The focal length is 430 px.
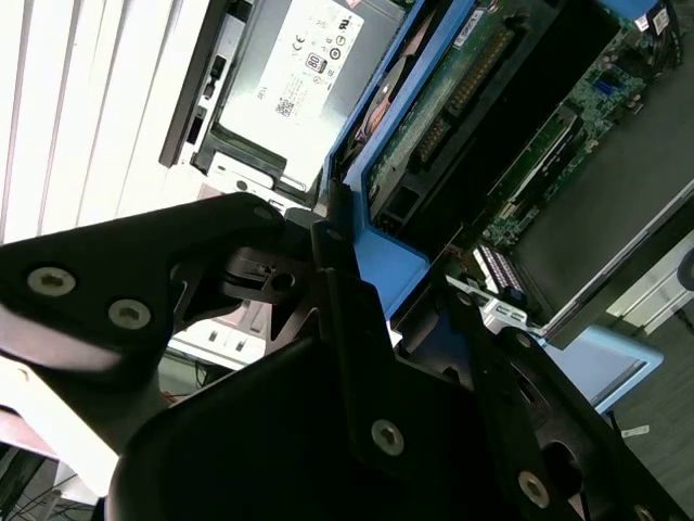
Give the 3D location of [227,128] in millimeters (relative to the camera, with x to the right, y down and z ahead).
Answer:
(-80, -87, 288)

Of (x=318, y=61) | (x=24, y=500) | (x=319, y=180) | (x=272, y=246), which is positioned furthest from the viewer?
(x=24, y=500)

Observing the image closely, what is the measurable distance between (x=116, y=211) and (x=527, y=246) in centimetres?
46.8

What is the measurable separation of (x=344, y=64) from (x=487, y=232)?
0.952 ft

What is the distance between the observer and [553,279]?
394 mm

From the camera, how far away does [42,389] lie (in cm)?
6.4

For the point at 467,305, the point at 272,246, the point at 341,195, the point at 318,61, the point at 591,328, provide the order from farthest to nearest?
the point at 591,328 → the point at 318,61 → the point at 341,195 → the point at 467,305 → the point at 272,246

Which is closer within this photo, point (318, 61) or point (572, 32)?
point (572, 32)

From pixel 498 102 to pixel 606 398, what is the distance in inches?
25.27

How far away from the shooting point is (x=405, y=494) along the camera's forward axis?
0.06 metres

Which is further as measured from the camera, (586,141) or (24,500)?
(24,500)

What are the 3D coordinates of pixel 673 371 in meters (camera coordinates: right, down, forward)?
(1.379, 0.479, 1.784)

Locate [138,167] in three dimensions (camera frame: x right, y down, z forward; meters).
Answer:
(-0.227, -0.098, 0.467)

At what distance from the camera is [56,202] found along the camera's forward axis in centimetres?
49.0

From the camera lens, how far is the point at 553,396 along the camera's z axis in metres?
0.10

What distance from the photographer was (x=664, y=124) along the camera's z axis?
1.167 feet

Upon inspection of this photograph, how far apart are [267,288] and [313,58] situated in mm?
205

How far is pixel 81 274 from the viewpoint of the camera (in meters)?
0.07

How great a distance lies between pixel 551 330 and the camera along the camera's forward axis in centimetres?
36.4

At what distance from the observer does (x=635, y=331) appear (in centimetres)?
58.4

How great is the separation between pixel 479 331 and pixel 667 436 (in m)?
2.54

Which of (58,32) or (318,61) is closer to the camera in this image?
(318,61)

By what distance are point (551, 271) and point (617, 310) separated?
0.24m
